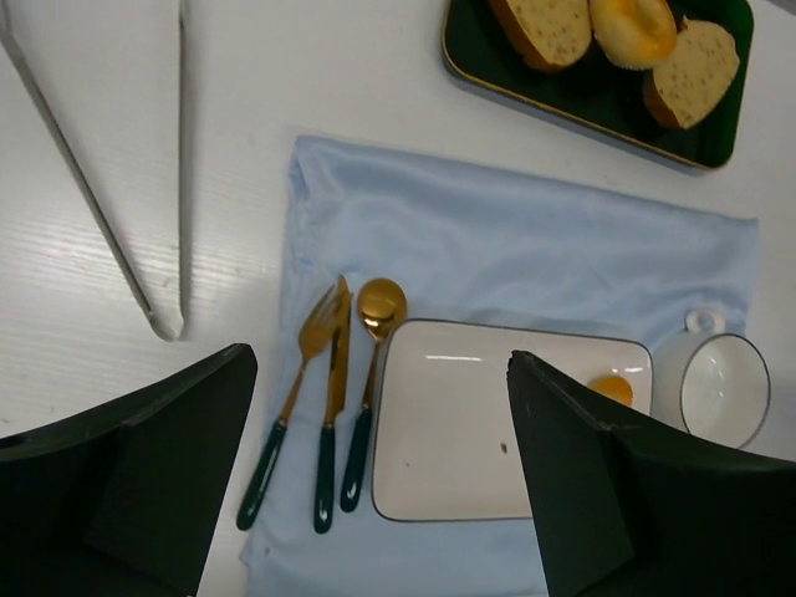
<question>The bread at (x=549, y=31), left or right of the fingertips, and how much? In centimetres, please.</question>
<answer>right 12.8</answer>
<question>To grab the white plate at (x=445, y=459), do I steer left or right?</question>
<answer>right</answer>
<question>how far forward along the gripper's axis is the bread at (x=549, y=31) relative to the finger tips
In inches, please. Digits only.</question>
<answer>13.7</answer>
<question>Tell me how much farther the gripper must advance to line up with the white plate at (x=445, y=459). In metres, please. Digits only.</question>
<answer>0.071</answer>
